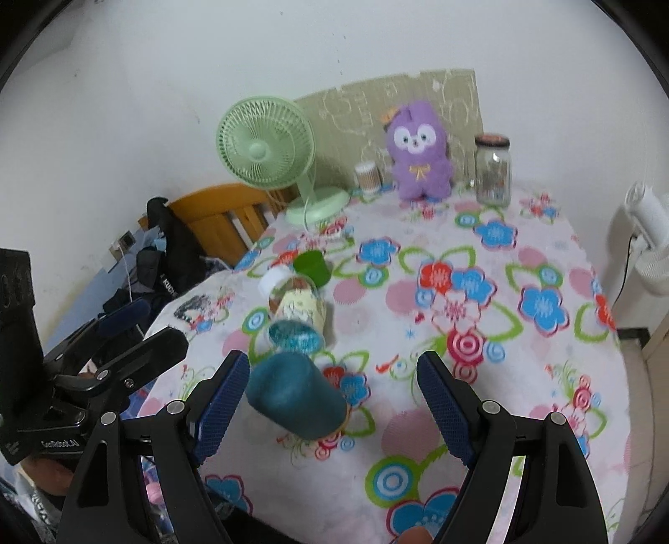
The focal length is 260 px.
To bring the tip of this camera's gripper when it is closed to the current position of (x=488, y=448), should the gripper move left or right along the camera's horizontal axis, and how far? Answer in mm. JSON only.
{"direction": "right", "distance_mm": 44}

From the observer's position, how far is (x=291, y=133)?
424 millimetres

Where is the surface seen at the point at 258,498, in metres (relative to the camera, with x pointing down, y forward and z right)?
(0.232, 0.202, -0.081)

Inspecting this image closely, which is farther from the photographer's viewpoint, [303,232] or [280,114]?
[303,232]

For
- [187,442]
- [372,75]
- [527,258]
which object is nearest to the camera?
[187,442]

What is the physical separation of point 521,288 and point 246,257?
0.553 meters

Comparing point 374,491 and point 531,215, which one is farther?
point 531,215

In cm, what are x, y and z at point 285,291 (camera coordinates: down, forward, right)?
(0.6, 35.4, -6.5)

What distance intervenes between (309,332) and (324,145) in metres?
0.507

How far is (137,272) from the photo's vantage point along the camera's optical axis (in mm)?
925

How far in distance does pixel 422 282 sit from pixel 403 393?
0.168 m

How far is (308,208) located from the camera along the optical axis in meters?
0.614

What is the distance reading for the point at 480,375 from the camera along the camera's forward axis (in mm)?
234

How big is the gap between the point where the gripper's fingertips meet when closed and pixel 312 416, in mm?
103

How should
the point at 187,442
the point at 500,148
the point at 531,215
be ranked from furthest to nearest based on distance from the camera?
the point at 531,215 → the point at 500,148 → the point at 187,442

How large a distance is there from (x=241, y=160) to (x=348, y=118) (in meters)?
0.283

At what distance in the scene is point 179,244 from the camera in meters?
0.894

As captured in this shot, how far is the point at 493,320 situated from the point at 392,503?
0.781 feet

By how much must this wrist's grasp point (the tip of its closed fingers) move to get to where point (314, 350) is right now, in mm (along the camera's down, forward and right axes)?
(47, 200, -25)

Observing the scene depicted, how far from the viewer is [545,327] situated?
235 mm

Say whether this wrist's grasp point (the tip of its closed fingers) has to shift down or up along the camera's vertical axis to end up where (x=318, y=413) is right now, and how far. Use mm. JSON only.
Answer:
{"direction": "down", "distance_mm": 71}

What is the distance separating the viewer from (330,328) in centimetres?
35.3

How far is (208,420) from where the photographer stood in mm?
71

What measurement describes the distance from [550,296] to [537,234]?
150 mm

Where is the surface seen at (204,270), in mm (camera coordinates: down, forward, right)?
(-69, 1030, -560)

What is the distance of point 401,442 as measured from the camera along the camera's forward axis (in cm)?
21.5

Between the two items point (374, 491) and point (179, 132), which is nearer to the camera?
point (374, 491)
